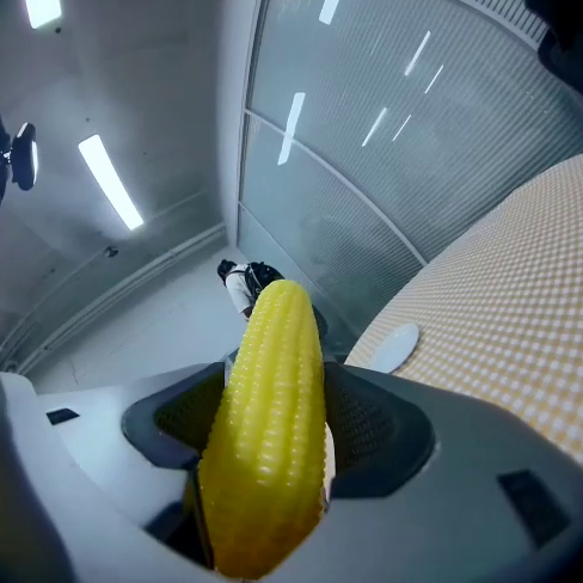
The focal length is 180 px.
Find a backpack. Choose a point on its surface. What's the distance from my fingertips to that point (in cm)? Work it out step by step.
Where the fingertips would meet: pixel (261, 361), depth ≈ 10.7 cm
Backpack: pixel (259, 274), depth ≈ 153.6 cm
Ahead = object depth - fingertip depth = 153.6 - 10.7 = 142.9 cm
Right of the fingertips ≈ -9.9 cm
Down from the fingertips ≈ -7.6 cm
Distance = sqrt(ahead^2 + right^2 + down^2) = sqrt(142.9^2 + (-9.9)^2 + (-7.6)^2) = 143.4 cm
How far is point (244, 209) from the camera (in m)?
2.163
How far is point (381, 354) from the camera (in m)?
0.403
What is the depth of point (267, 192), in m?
1.648
